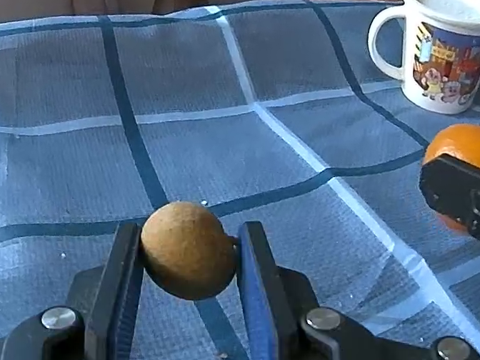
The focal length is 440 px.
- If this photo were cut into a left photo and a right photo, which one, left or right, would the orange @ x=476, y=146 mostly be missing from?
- left
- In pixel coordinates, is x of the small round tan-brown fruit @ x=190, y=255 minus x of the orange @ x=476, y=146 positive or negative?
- negative
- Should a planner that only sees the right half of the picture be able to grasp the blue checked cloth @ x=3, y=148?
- no
